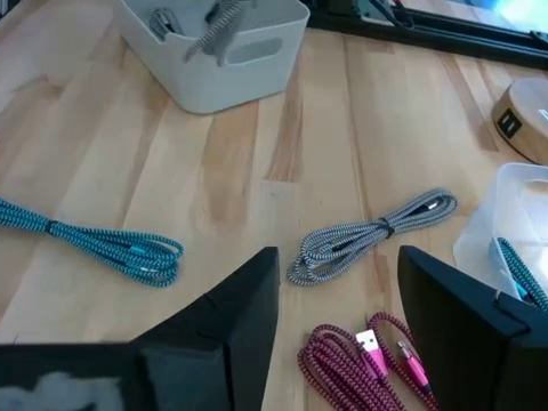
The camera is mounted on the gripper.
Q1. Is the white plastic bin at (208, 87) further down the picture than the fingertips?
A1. No.

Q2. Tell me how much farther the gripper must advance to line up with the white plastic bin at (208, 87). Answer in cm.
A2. The white plastic bin at (208, 87) is 25.2 centimetres ahead.

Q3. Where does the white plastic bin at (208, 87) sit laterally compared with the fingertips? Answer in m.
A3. 0.104 metres to the left.

